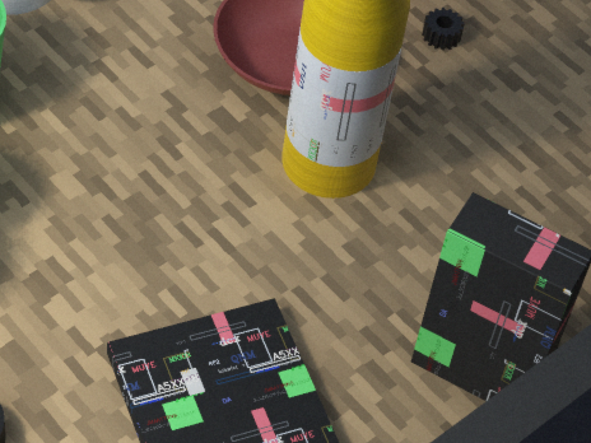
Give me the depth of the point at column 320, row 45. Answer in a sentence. The distance from the camera to the point at column 320, row 45 comes out to 1.26 metres.
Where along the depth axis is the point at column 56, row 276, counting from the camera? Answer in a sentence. Measured from the camera, the point at column 56, row 276 is 1.31 metres away.
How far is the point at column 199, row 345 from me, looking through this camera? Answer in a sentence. The point at column 199, row 345 lies at roughly 1.27 metres from the camera.
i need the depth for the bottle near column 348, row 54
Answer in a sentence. The estimated depth of the bottle near column 348, row 54 from the camera is 1.25 metres.
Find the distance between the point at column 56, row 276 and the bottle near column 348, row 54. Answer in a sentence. The segment joining the point at column 56, row 276 and the bottle near column 348, row 54 has a length of 0.28 metres.
